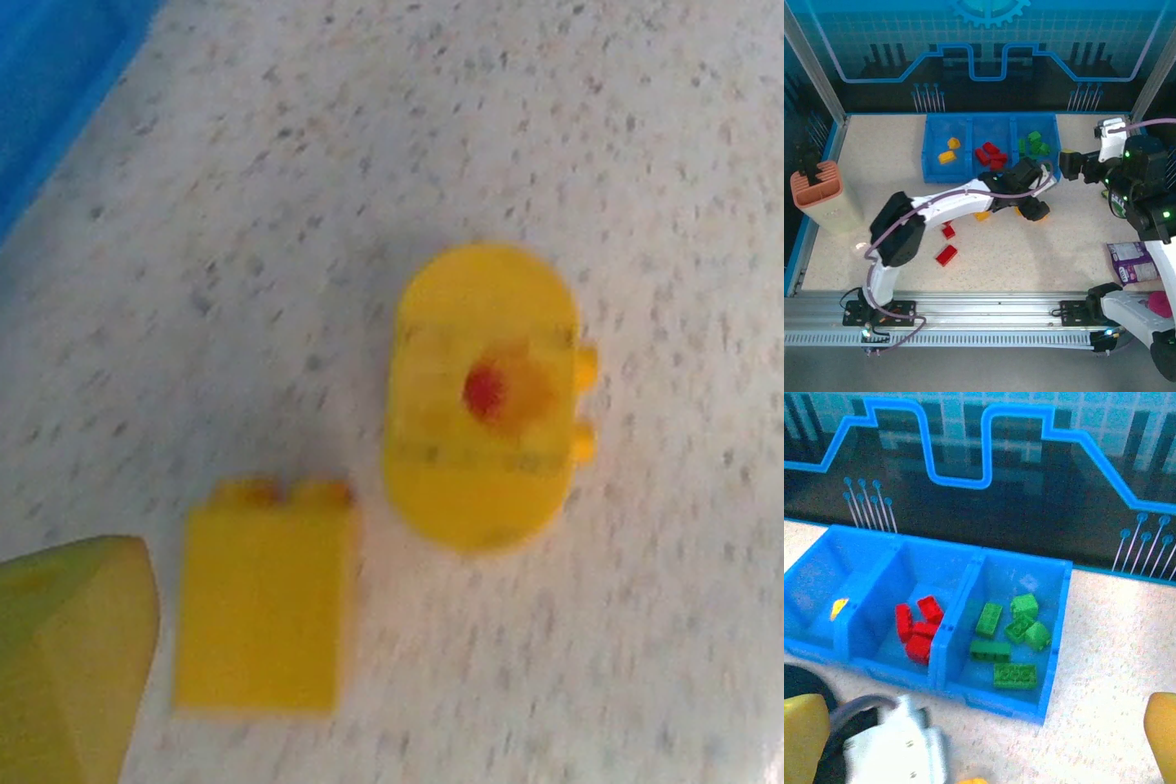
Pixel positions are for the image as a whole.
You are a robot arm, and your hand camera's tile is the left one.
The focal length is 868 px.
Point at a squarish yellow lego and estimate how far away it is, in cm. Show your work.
Location: (263, 593)
Edge pixels: (259, 711), (276, 480)
Apparent size = √((276 - 259)² + (711 - 480)²) = 232 px
Physical size ≈ 4.4 cm
Distance from the camera = focal length × physical size / apparent size = 868 × 4.4 / 232 = 16.5 cm
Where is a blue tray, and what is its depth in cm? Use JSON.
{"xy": [14, 72], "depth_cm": 17.0}
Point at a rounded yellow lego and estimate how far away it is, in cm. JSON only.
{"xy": [482, 393], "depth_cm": 17.4}
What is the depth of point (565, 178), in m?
0.22
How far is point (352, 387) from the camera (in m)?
0.21
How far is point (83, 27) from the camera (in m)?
0.18
